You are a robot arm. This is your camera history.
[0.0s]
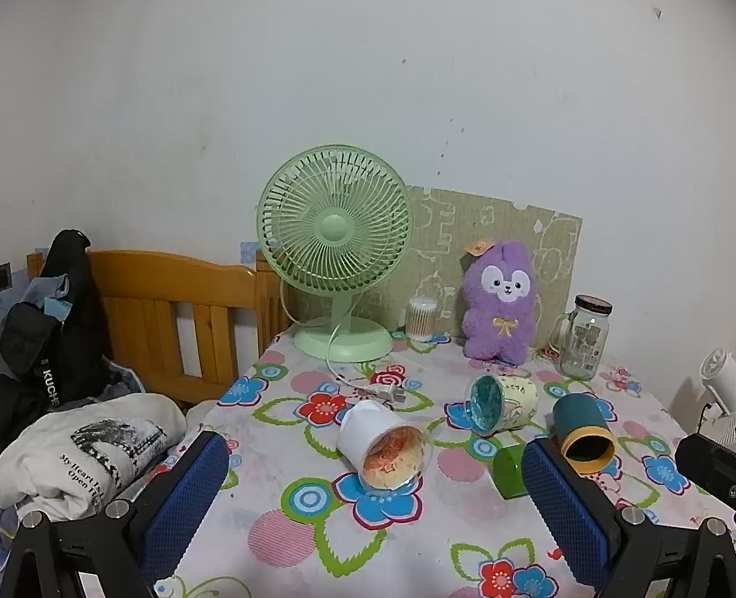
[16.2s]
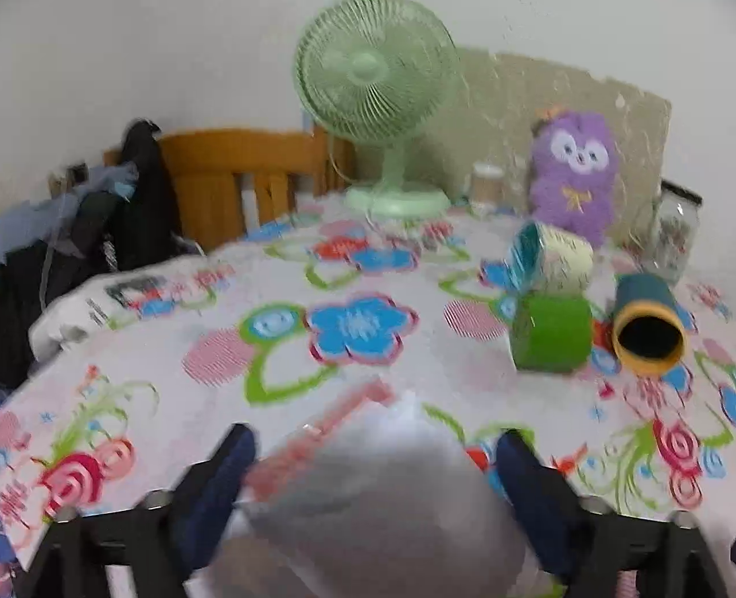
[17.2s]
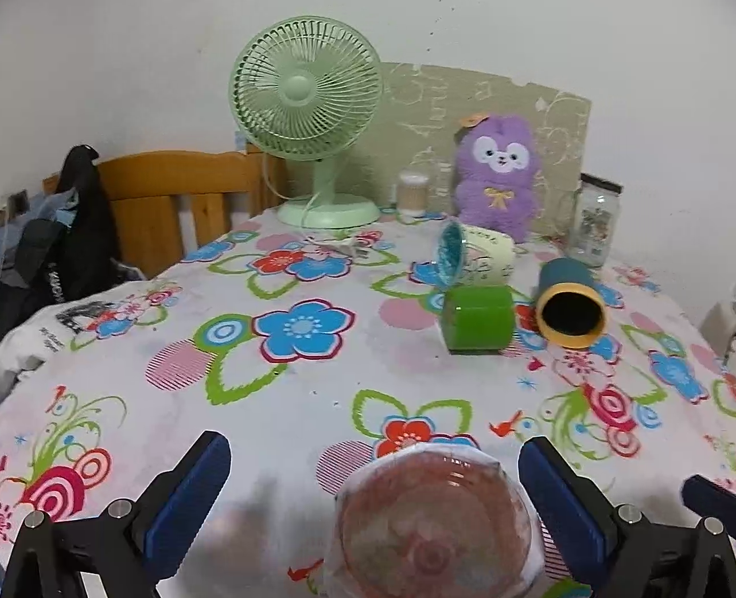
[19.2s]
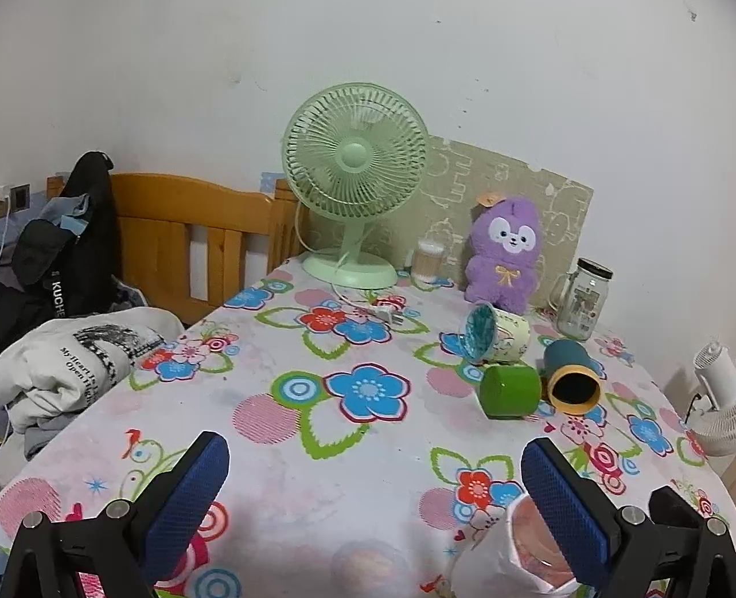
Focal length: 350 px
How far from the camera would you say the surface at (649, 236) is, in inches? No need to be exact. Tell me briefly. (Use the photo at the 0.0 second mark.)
23 inches from the camera.

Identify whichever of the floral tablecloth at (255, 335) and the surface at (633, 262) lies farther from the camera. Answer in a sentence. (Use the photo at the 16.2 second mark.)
I'd go with the surface at (633, 262).

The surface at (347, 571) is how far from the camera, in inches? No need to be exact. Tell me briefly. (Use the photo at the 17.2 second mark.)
Looks like 3 inches.

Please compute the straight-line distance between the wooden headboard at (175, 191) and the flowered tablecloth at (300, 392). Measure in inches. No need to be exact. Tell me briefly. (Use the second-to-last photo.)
Roughly 28 inches in a straight line.

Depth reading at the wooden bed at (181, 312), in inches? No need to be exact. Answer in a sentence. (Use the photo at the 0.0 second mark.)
It's roughly 29 inches from the lens.

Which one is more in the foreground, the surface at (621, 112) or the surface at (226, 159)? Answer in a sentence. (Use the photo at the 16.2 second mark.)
It looks like the surface at (621, 112) is nearer.

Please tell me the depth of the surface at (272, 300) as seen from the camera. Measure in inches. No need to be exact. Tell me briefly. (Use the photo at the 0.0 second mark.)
27 inches, roughly.

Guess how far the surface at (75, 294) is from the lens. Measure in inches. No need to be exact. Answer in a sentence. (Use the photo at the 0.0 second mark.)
I'd estimate 23 inches.

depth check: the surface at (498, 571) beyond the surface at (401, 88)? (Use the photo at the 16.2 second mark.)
no

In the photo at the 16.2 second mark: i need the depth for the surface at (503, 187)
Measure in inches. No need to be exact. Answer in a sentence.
I'd say 22 inches.

